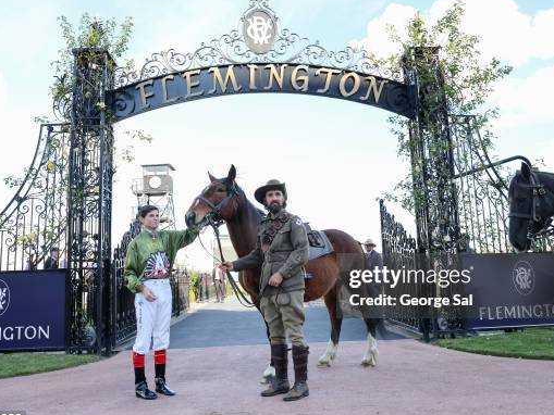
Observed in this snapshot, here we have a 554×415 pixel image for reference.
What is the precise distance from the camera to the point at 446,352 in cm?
715

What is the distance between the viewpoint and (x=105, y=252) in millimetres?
8255

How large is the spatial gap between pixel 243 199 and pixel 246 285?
947 mm

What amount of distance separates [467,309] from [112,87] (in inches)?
307

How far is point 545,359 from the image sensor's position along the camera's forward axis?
20.1 feet

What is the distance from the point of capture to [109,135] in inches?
344

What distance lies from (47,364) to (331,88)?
269 inches

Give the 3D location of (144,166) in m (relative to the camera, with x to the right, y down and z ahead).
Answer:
(-10.70, -3.29, 37.86)

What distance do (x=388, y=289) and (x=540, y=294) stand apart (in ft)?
9.08

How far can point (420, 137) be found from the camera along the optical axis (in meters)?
9.06

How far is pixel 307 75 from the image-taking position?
9150 millimetres

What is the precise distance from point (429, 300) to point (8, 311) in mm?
7284

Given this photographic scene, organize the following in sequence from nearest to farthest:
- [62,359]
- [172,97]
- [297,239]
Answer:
[297,239]
[62,359]
[172,97]

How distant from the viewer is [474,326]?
8.57 metres

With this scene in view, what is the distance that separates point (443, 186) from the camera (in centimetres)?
887

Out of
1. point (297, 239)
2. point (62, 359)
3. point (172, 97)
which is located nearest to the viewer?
point (297, 239)

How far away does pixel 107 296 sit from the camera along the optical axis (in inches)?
322

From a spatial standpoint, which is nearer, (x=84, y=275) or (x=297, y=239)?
(x=297, y=239)

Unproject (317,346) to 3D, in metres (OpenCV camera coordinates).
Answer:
(0.70, 2.42, 8.17)

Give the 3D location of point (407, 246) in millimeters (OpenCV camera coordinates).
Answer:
(2577, 763, 9262)

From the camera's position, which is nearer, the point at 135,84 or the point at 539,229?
the point at 539,229

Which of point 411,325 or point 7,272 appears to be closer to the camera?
point 7,272

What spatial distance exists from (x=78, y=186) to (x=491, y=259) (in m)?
7.60
